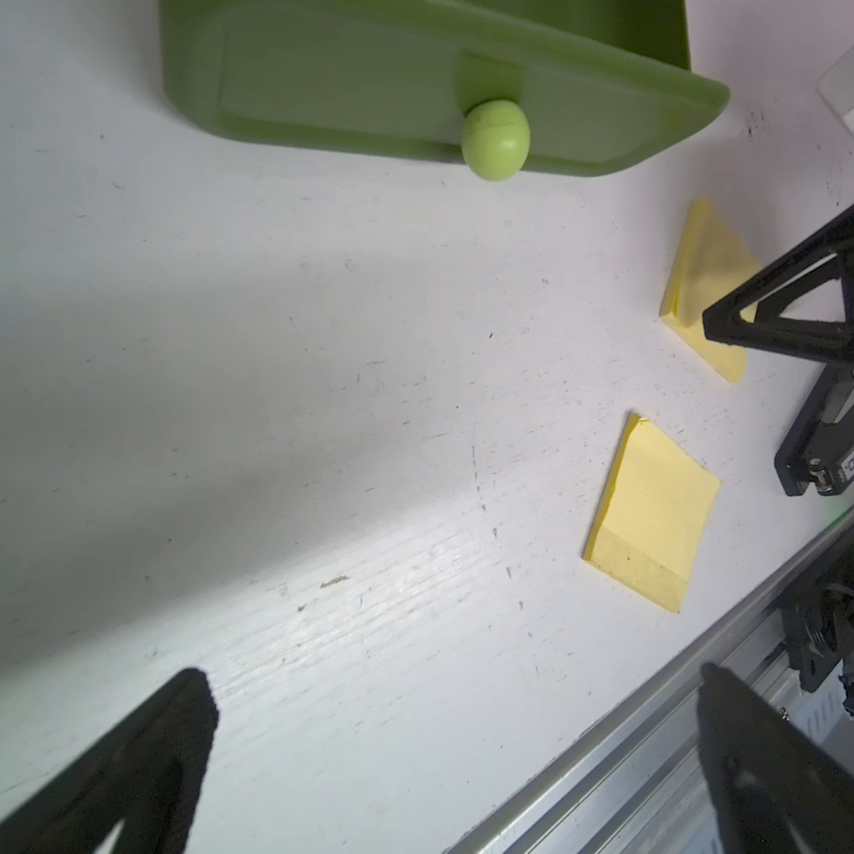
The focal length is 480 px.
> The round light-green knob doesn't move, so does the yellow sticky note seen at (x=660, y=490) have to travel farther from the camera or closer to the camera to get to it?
closer
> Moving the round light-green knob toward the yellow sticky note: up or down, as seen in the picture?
down
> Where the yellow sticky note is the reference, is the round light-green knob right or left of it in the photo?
left
